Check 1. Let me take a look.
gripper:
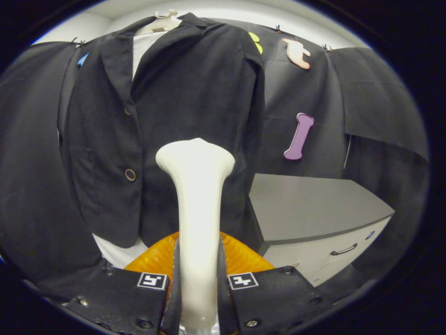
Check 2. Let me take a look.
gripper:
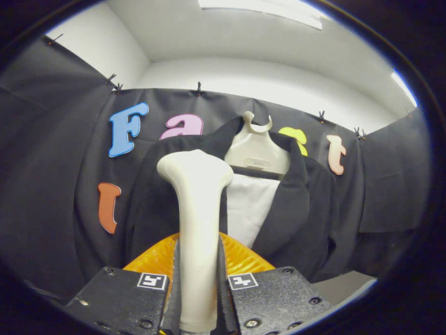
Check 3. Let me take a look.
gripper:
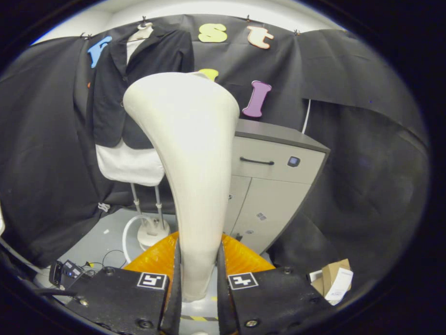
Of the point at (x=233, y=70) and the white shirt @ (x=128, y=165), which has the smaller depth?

white shirt @ (x=128, y=165)

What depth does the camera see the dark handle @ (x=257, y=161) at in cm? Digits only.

51.8

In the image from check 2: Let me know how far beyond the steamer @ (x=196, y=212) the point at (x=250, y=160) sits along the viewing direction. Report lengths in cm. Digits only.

13.0

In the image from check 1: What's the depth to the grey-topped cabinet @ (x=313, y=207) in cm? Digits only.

31.4

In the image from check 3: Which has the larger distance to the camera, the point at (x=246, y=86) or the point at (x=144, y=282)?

point at (x=246, y=86)

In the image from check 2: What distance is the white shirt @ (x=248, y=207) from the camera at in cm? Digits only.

21.6

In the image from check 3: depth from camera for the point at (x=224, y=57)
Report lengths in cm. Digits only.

78.8

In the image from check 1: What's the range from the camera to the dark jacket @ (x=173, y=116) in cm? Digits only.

23.5

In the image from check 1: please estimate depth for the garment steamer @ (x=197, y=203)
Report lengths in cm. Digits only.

12.5

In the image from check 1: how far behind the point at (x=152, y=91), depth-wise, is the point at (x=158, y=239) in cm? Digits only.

5.4

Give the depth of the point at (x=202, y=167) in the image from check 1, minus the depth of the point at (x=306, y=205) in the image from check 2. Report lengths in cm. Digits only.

-6.4

